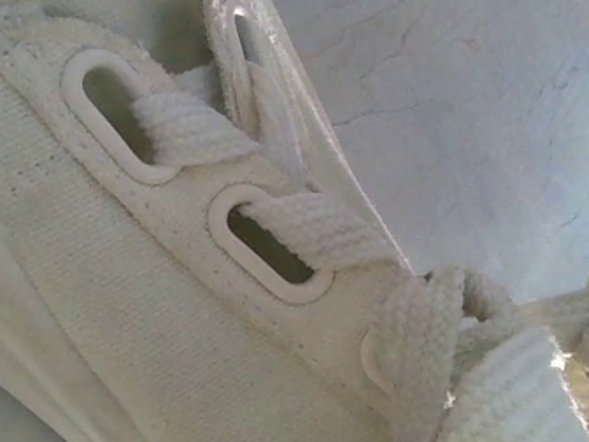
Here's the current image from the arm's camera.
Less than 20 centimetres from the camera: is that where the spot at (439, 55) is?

No.

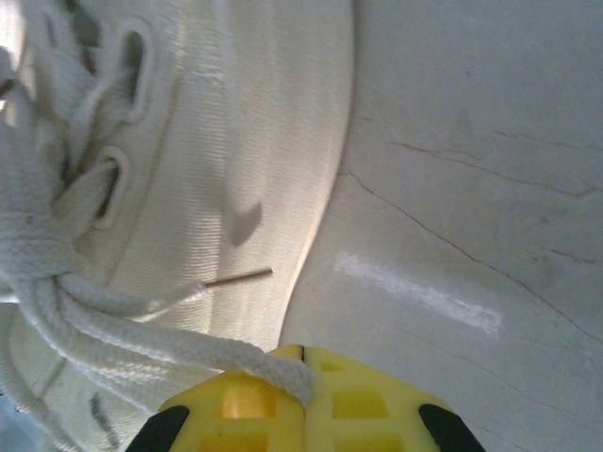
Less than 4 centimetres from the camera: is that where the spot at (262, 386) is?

No.

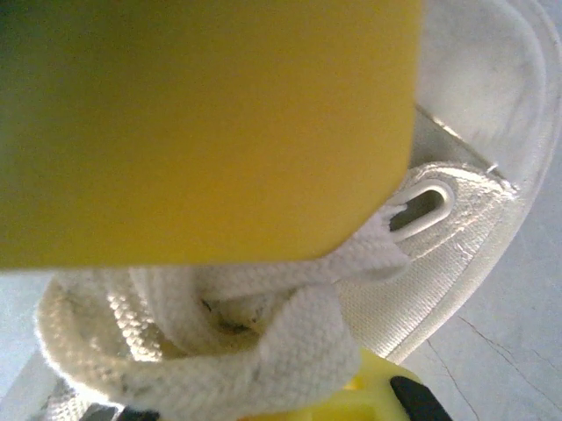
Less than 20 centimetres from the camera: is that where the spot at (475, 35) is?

Yes.

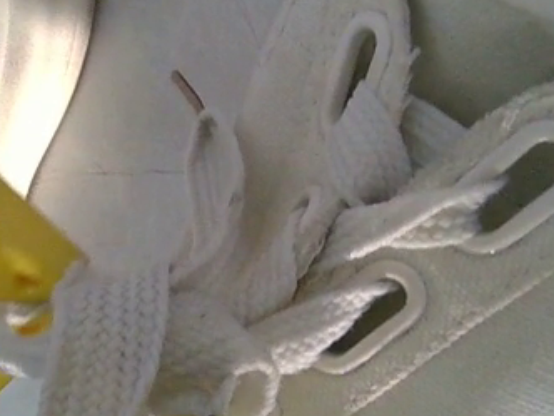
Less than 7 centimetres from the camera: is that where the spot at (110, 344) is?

No.

